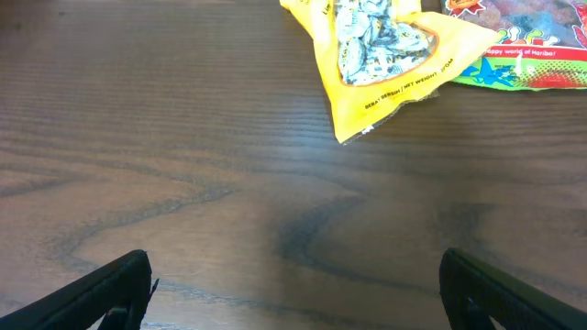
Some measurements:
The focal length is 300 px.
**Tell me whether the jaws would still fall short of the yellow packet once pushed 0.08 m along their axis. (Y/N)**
Y.

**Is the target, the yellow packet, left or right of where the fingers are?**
right

